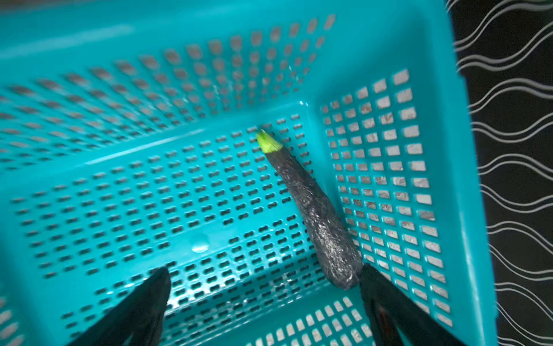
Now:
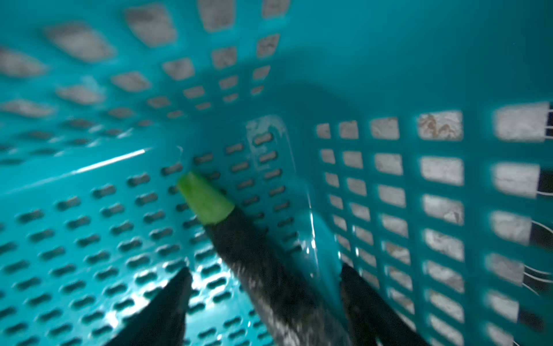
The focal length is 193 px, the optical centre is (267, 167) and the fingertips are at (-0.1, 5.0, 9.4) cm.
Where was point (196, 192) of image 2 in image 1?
[265, 137]
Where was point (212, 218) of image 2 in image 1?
[274, 150]
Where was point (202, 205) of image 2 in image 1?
[269, 144]
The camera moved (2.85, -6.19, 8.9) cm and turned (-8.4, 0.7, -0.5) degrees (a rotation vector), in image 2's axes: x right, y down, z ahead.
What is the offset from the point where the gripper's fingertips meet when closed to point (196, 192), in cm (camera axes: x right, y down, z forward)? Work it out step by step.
Same point in image 1: (265, 137)
Lens distortion: small
With the camera's turn undone = (265, 137) rotated by (8.4, -0.7, 0.5) degrees = (263, 107)
Parallax in y = 107 − 192 = -85 px
Pixels from centre = 107 − 167 = -60 px
Depth = (focal length × move down − pixels from centre × move ahead) ÷ parallax = (193 × (-6.19) − (-60) × 8.9) ÷ (-85) = (-1194.67 − (-534)) ÷ (-85) = -660.67 ÷ (-85) = 7.8 cm
Right of the camera = (x − centre x) × depth ÷ focal length = (196 − 267) × 7.8 ÷ 193 = -2.9 cm
Down from the camera = (y − centre y) × depth ÷ focal length = (192 − 167) × 7.8 ÷ 193 = 1.0 cm
Offset = (right, down, depth) − fingertips = (-2.9, 1.0, 7.8) − (-0.1, 5.0, 9.4) = (-2.8, -4.0, -1.6) cm
Would the fingertips close on that exact spot? no
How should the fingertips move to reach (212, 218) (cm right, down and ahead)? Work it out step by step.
Same point in image 1: (274, 150)
Lens distortion: small
With the camera's turn undone = (274, 150) rotated by (8.4, -0.7, 0.5) degrees = (272, 121)
Parallax in y = 121 − 218 = -97 px
Pixels from centre = 121 − 167 = -46 px
Depth = (focal length × move down − pixels from centre × move ahead) ÷ parallax = (193 × (-6.19) − (-46) × 8.9) ÷ (-97) = (-1194.67 − (-409.4)) ÷ (-97) = -785.27 ÷ (-97) = 8.1 cm
Right of the camera = (x − centre x) × depth ÷ focal length = (212 − 267) × 8.1 ÷ 193 = -2.3 cm
Down from the camera = (y − centre y) × depth ÷ focal length = (218 − 167) × 8.1 ÷ 193 = 2.1 cm
Offset = (right, down, depth) − fingertips = (-2.3, 2.1, 8.1) − (-0.1, 5.0, 9.4) = (-2.2, -2.9, -1.3) cm
Would the fingertips close on that exact spot? no
